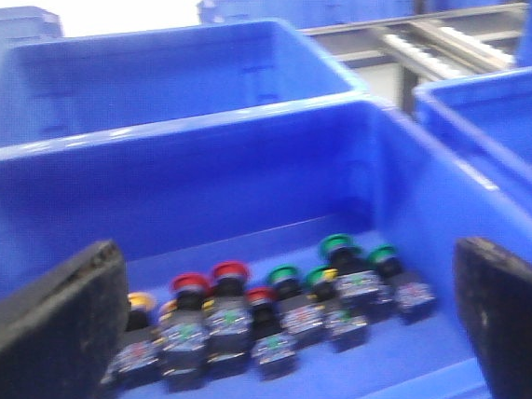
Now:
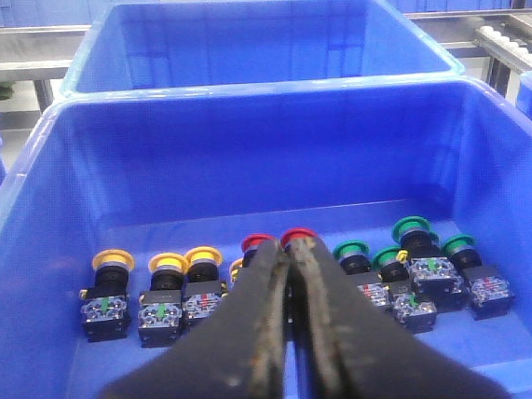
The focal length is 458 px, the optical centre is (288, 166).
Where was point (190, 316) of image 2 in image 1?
[125, 368]
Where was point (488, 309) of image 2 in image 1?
[416, 314]
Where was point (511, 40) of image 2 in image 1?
[414, 46]
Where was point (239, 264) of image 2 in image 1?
[172, 306]
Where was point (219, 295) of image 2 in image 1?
[150, 343]
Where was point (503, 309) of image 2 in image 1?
[430, 311]
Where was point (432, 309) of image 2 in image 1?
[362, 323]
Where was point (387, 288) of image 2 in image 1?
[319, 308]
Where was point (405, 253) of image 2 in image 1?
[331, 271]
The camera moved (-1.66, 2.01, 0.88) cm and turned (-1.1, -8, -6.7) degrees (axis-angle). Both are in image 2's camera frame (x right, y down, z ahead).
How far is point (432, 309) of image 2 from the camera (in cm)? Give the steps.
In image 1: (362, 323)
Lens distortion: small
With the camera's turn undone = (362, 323) rotated by (1.1, 8, 6.7) degrees = (410, 329)
Shift in x = 410 − 432 = -22 px
Pixels from centre = 410 − 288 = 122 px
Depth = (focal length × move right − pixels from centre × move ahead) ÷ shift = (458 × (-1.66) − 122 × 0.88) ÷ (-22) = (-760.28 − 107.36) ÷ (-22) = -867.64 ÷ (-22) = 39.4 cm
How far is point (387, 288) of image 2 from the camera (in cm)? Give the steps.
In image 1: (319, 308)
Lens distortion: small
With the camera's turn undone = (319, 308) rotated by (1.1, 8, 6.7) degrees = (367, 307)
Shift in x = 367 − 387 = -20 px
Pixels from centre = 367 − 288 = 79 px
Depth = (focal length × move right − pixels from centre × move ahead) ÷ shift = (458 × (-1.66) − 79 × 0.88) ÷ (-20) = (-760.28 − 69.52) ÷ (-20) = -829.8 ÷ (-20) = 41.5 cm
